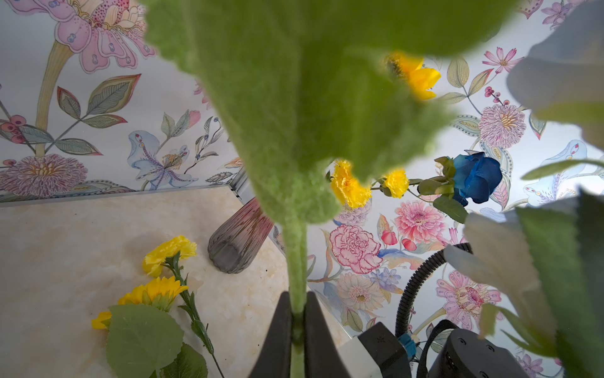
The gripper's remaining advance to be level with the yellow pompom flower @ (181, 244) is 8 in.
Relative to the jaws, the side-to-side position of the yellow pompom flower @ (181, 244) is 8 in to the left.
